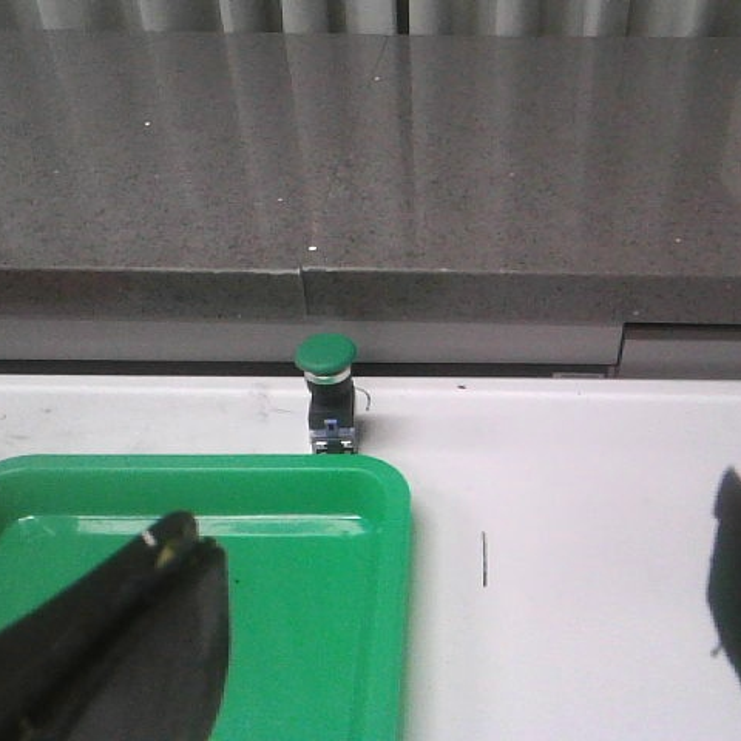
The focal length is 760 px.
Does the green tray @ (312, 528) lie closer than 58 centimetres to the tips of the claw? yes
